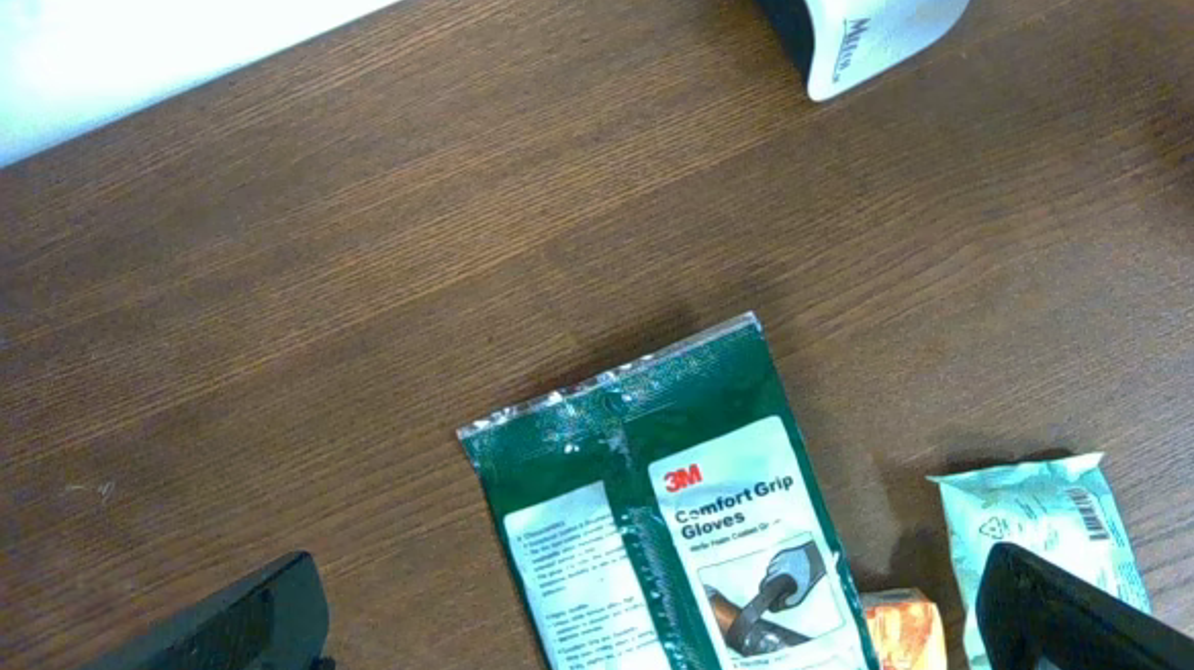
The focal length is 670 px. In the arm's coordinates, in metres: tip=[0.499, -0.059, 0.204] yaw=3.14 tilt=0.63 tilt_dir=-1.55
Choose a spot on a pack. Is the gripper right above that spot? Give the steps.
Pack: at (679, 566)
Going straight down, the gripper lands at: (661, 507)
Offset right in the image ~ 0.008 m
Offset up in the image ~ -0.024 m
Image right, in the arm's axes = (cos(yaw), sin(yaw)) = (cos(3.14), sin(3.14)) = (-1.000, 0.002)
Image up, in the arm's axes = (-sin(yaw), cos(yaw)) = (-0.002, -1.000)
Move = offset right * image right + offset up * image up = 0.008 * (-1.000, 0.002) + (-0.024) * (-0.002, -1.000) = (-0.008, 0.024) m
New position = tip + move = (0.499, -0.059) + (-0.008, 0.024) = (0.491, -0.035) m
Distance to move = sqrt((-0.008)**2 + 0.024**2) = 0.025 m
Lined up (within 0.02 m)? 0.025 >= 0.02, so no
